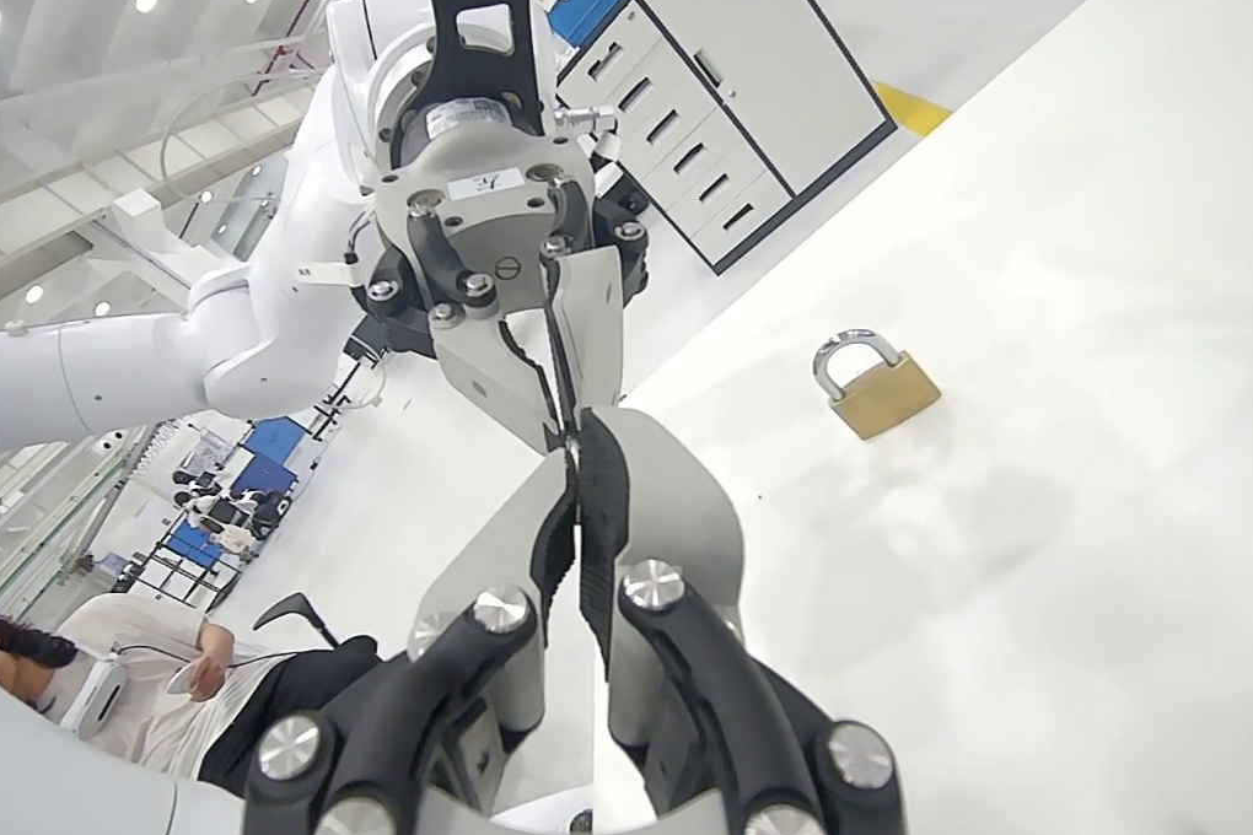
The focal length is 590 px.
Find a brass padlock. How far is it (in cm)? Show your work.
Pixel: (876, 386)
Edges: (835, 411), (904, 351)
Size in pixels = √((904 − 835)² + (411 − 351)²) = 91 px
Real size ≈ 4.4 cm
Distance from the camera = focal length × real size ÷ size in pixels = 590 × 4.4 ÷ 91 = 28.5 cm
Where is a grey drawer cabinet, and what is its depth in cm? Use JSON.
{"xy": [727, 111], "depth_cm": 190.0}
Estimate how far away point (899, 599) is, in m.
0.252
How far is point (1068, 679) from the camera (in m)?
0.187
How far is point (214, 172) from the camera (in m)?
5.603
